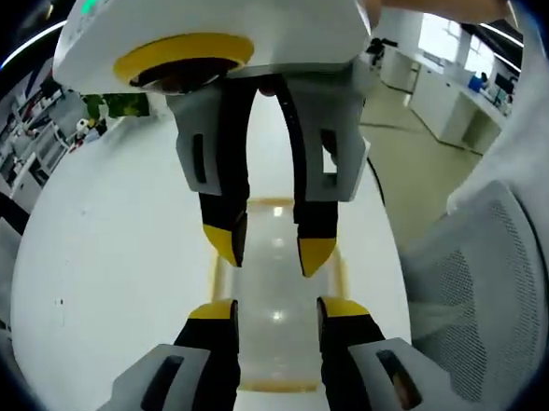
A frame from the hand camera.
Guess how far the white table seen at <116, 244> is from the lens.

25 cm

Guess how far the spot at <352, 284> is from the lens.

22 cm

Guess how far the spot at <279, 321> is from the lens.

20 cm

